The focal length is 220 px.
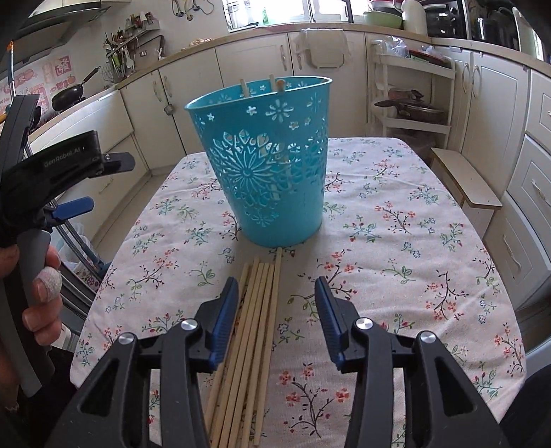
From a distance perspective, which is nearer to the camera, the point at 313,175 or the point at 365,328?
the point at 365,328

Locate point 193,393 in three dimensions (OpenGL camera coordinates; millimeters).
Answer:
(-25, -51, -47)

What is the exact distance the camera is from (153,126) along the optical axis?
1.127m

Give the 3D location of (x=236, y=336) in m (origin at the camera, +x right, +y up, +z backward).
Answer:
(-0.033, -0.094, -0.164)

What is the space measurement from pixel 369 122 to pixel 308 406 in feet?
3.845

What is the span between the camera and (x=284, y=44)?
773 mm

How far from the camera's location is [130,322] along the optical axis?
0.178 metres

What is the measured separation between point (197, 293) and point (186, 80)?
1.194 m

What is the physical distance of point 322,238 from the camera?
234mm

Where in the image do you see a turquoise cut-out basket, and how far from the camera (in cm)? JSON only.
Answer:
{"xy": [266, 163], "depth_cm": 15.6}

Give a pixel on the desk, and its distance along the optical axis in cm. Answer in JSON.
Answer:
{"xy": [401, 241], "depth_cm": 20.9}

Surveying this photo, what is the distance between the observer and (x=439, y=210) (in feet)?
0.750

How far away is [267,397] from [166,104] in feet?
4.542

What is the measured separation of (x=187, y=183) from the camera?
364 millimetres

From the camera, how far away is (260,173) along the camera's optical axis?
0.163m

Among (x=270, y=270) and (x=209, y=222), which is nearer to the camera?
(x=270, y=270)

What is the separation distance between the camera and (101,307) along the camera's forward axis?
0.191 metres

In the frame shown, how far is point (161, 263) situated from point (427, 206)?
34.9 centimetres
